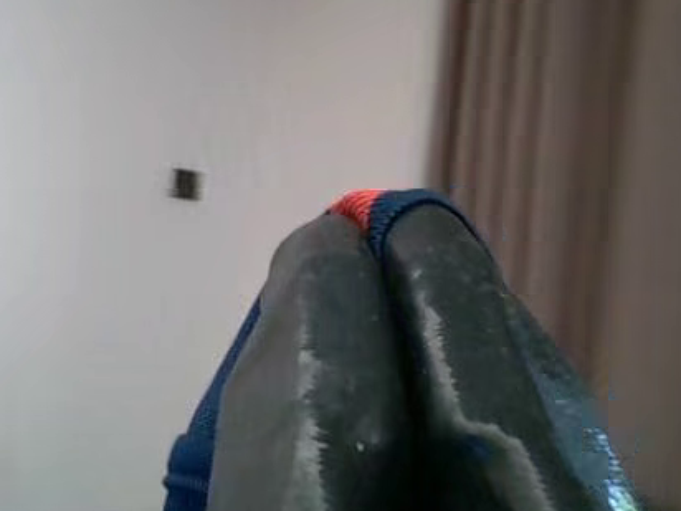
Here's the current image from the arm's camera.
Query: What's the depth of the point at x=407, y=316 in this frame, in inches? Digits only.
Result: 2.7
Query: When you look at this picture and think about how far things are from the camera, which would you say is nearer, the point at x=409, y=354 or the point at x=432, y=207?
Result: point at x=409, y=354
Query: What's the camera's distance to the point at x=410, y=207, in inches? Digits only.
Result: 3.3
Query: What's the depth of the point at x=397, y=353 in this frame, in inches? Digits only.
Result: 2.6
